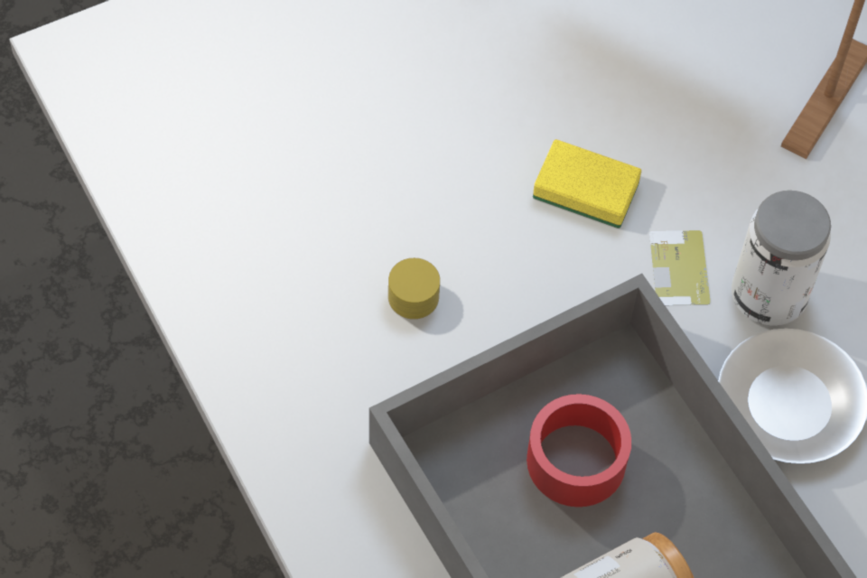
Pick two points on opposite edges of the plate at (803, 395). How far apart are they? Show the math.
Real size ≈ 14.1 cm
Opposite edges: (759, 333), (841, 449)
Size in the image = sqrt((841 - 759)^2 + (449 - 333)^2) = 142 px
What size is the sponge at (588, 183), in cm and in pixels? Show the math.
Real size ≈ 9.6 cm
Opposite edges: (542, 167), (631, 199)
Size in the image = sqrt((631 - 542)^2 + (199 - 167)^2) = 95 px
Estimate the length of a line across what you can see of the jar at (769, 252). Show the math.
Real size ≈ 7.5 cm
Opposite edges: (744, 243), (818, 271)
Size in the image = sqrt((818 - 744)^2 + (271 - 243)^2) = 79 px
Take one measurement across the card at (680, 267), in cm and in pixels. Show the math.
Real size ≈ 5.4 cm
Opposite edges: (653, 270), (706, 265)
Size in the image = sqrt((706 - 653)^2 + (270 - 265)^2) = 53 px
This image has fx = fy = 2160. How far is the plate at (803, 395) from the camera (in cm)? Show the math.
Distance from the camera = focal length * real size / size in the image = 2160 * 14.1 / 142 = 214.5 cm
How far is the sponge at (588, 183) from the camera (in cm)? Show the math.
Distance from the camera = focal length * real size / size in the image = 2160 * 9.6 / 95 = 218.3 cm
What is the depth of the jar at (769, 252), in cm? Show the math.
Distance from the camera = focal length * real size / size in the image = 2160 * 7.5 / 79 = 205.1 cm
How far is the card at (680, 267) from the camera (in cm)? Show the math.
Distance from the camera = focal length * real size / size in the image = 2160 * 5.4 / 53 = 220.1 cm
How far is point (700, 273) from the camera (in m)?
2.163
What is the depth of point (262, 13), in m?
2.306
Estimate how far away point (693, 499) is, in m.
2.037
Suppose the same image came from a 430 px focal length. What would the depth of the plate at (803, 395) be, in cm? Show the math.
Distance from the camera = focal length * real size / size in the image = 430 * 14.1 / 142 = 42.7 cm
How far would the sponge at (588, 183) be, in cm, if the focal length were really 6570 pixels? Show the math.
Distance from the camera = focal length * real size / size in the image = 6570 * 9.6 / 95 = 663.9 cm
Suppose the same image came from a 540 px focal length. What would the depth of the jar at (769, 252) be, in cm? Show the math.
Distance from the camera = focal length * real size / size in the image = 540 * 7.5 / 79 = 51.3 cm
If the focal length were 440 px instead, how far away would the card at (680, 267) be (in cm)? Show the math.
Distance from the camera = focal length * real size / size in the image = 440 * 5.4 / 53 = 44.8 cm
